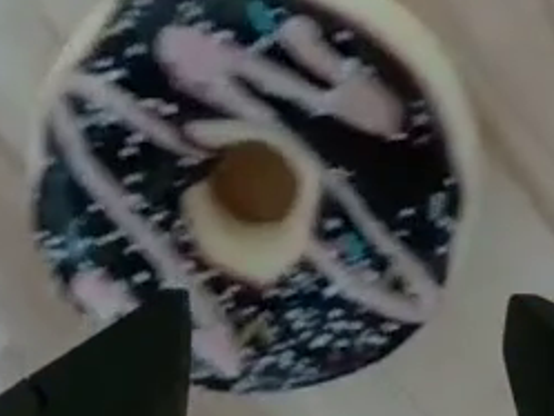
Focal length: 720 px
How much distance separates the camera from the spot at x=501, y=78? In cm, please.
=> About 14.3 cm.
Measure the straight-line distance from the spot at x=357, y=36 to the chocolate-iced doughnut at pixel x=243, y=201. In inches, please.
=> About 1.4 in.
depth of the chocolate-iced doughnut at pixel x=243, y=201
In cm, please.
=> About 13.0 cm.
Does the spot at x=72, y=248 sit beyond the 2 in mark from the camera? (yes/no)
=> Yes.
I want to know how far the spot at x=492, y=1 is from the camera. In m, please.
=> About 0.138 m.
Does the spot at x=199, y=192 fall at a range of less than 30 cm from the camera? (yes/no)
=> Yes.
